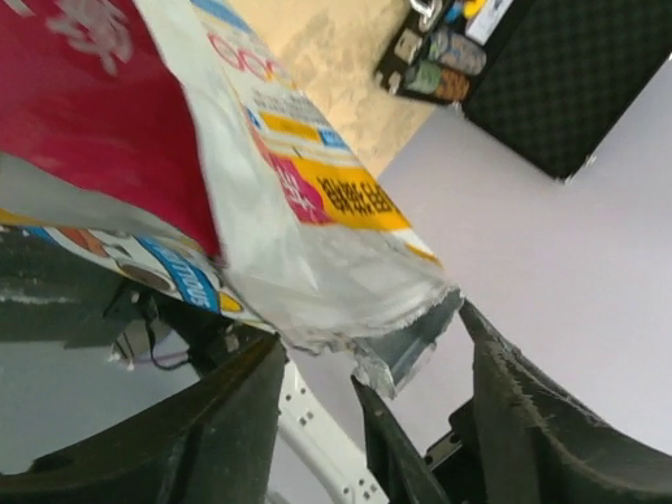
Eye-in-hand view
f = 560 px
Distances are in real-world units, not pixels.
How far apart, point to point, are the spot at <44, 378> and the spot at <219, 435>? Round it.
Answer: 59 cm
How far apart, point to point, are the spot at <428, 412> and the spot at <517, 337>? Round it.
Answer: 18 cm
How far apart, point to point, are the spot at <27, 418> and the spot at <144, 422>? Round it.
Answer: 63 cm
